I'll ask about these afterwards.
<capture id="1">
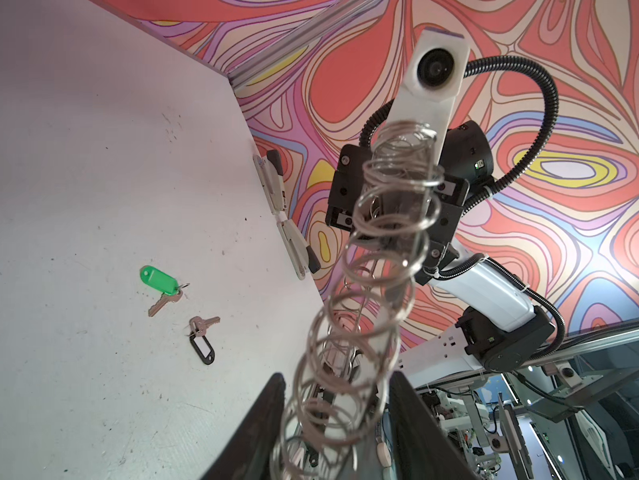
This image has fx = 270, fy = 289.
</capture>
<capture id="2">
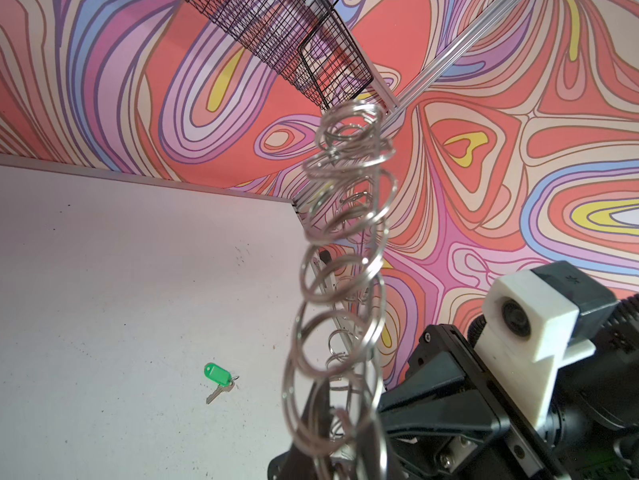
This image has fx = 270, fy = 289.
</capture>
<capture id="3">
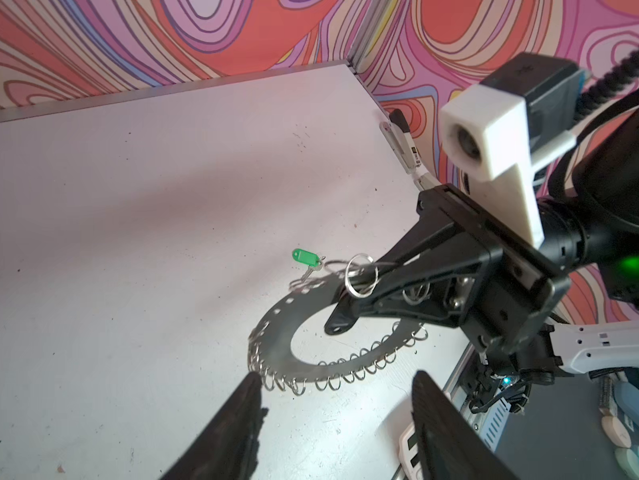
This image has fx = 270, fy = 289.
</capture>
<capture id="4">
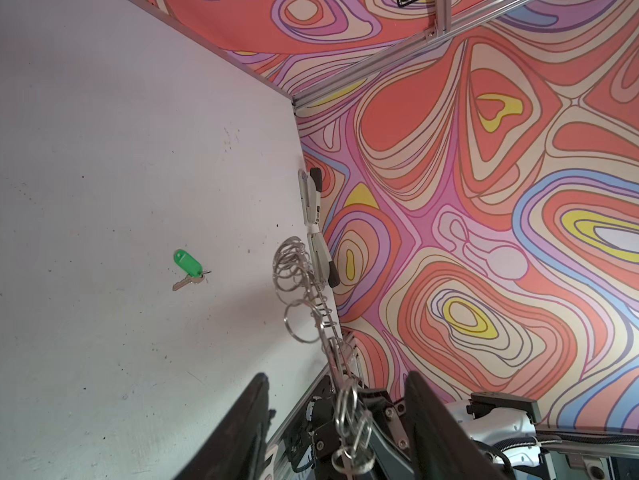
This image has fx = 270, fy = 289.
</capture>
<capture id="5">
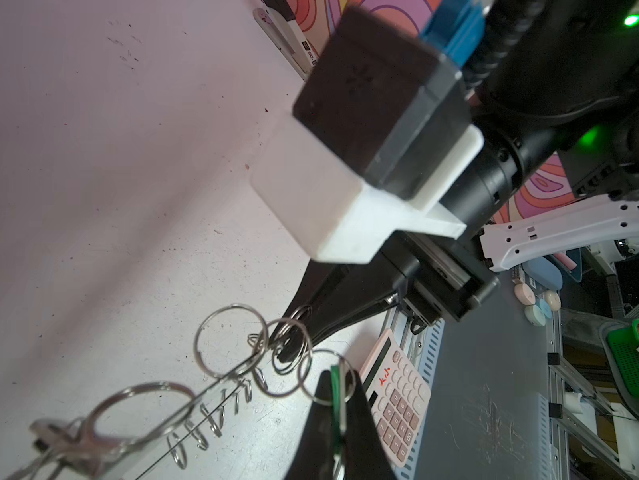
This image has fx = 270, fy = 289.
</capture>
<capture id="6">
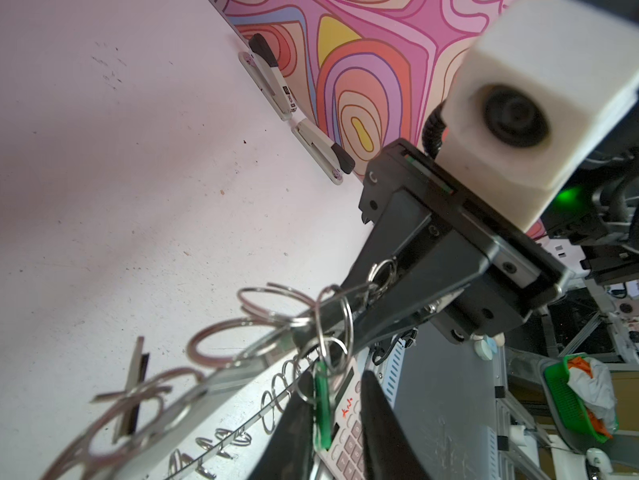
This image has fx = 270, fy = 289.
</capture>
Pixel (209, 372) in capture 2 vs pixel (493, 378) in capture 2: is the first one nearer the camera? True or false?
false

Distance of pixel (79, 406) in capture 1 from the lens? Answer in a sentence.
Pixel (79, 406) in capture 1 appears at a camera distance of 0.245 m.

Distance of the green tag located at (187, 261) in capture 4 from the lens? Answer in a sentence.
The range from the camera to the green tag located at (187, 261) in capture 4 is 0.424 m.

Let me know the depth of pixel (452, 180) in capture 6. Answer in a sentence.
From where the picture was taken, pixel (452, 180) in capture 6 is about 0.126 m away.

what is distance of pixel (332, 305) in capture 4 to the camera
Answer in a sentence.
Pixel (332, 305) in capture 4 lies at roughly 0.806 m from the camera.

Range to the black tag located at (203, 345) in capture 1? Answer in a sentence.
The black tag located at (203, 345) in capture 1 has a depth from the camera of 0.374 m.

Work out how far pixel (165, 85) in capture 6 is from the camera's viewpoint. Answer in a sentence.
The estimated depth of pixel (165, 85) in capture 6 from the camera is 0.441 m.

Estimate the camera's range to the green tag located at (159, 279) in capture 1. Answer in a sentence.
The scene depth at the green tag located at (159, 279) in capture 1 is 0.351 m.

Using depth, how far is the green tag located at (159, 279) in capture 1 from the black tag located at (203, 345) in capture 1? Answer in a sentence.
The Euclidean distance from the green tag located at (159, 279) in capture 1 to the black tag located at (203, 345) in capture 1 measures 0.100 m.

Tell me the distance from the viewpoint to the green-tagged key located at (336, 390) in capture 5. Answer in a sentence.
The depth of the green-tagged key located at (336, 390) in capture 5 is 0.083 m.

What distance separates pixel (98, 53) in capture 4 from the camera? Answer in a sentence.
The z-distance from the camera to pixel (98, 53) in capture 4 is 0.368 m.

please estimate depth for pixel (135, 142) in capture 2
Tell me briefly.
The depth of pixel (135, 142) in capture 2 is 0.534 m.

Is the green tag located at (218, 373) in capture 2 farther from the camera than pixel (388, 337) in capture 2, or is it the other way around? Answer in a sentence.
Of the green tag located at (218, 373) in capture 2 and pixel (388, 337) in capture 2, the one with the larger depth is pixel (388, 337) in capture 2.

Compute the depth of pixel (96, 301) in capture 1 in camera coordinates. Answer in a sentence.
The camera is separated from pixel (96, 301) in capture 1 by 0.283 m.

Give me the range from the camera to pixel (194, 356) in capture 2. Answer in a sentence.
The camera is separated from pixel (194, 356) in capture 2 by 0.458 m.

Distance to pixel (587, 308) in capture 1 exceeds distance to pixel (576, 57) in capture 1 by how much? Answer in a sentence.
How much farther pixel (587, 308) in capture 1 is than pixel (576, 57) in capture 1 from the camera: 0.109 m.

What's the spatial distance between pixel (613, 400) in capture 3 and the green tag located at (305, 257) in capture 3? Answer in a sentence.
Pixel (613, 400) in capture 3 and the green tag located at (305, 257) in capture 3 are 0.811 m apart.

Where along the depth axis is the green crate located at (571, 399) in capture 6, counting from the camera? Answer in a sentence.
The green crate located at (571, 399) in capture 6 has a depth from the camera of 0.902 m.

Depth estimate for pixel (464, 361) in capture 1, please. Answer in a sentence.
In camera coordinates, pixel (464, 361) in capture 1 has a depth of 0.440 m.

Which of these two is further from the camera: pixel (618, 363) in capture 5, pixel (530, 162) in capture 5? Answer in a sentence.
In terms of distance to the camera, between pixel (618, 363) in capture 5 and pixel (530, 162) in capture 5 the larger belongs to pixel (618, 363) in capture 5.

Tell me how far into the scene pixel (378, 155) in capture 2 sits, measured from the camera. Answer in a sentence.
The camera sees pixel (378, 155) in capture 2 at a depth of 0.090 m.

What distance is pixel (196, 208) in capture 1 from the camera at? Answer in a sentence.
Looking through the camera, pixel (196, 208) in capture 1 is about 0.457 m away.

